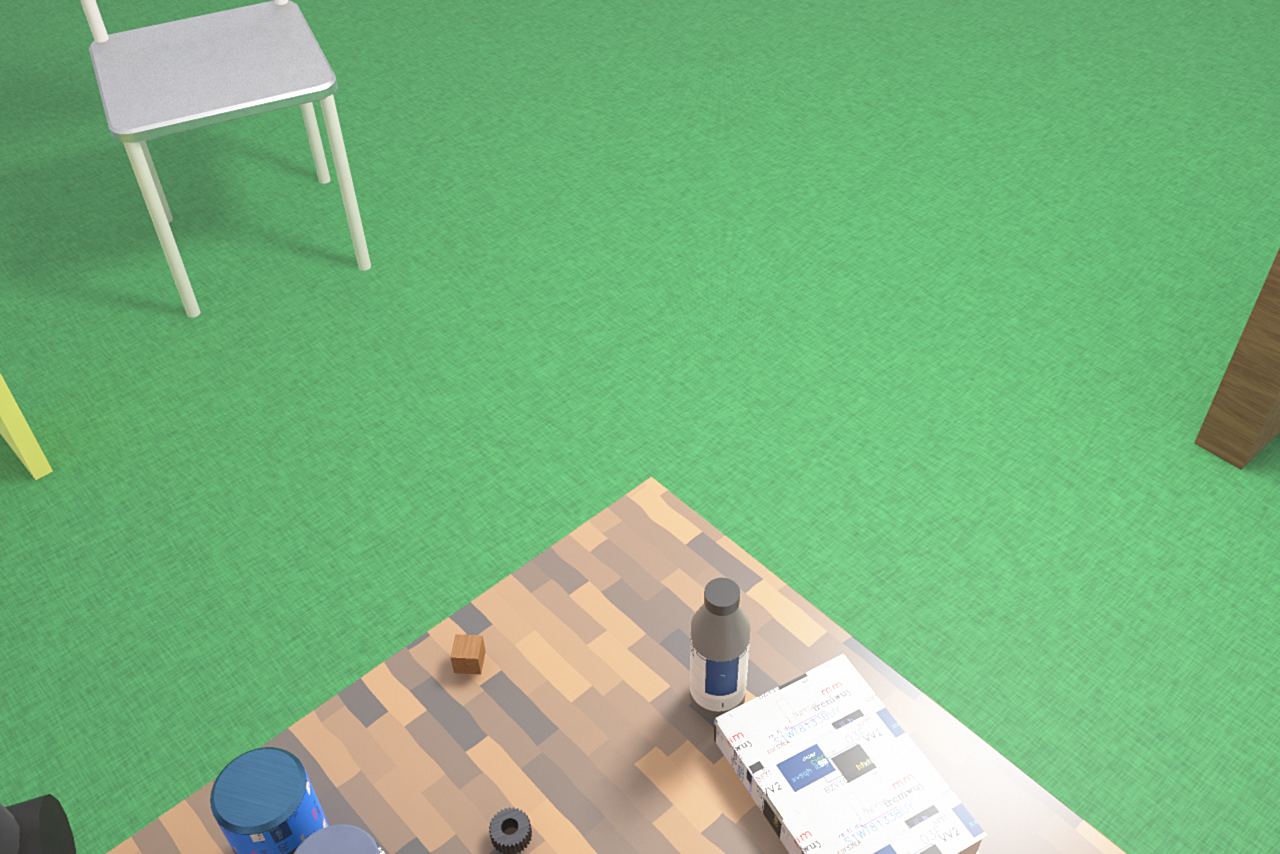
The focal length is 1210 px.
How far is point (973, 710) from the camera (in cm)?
190.3
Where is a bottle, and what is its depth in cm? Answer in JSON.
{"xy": [719, 650], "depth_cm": 102.5}
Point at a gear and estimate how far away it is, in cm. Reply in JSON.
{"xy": [514, 839], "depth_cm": 100.9}
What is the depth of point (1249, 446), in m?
2.203
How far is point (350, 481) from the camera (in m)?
2.273
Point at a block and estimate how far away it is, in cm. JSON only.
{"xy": [468, 654], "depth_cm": 112.8}
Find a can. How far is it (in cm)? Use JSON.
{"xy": [266, 802], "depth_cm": 93.6}
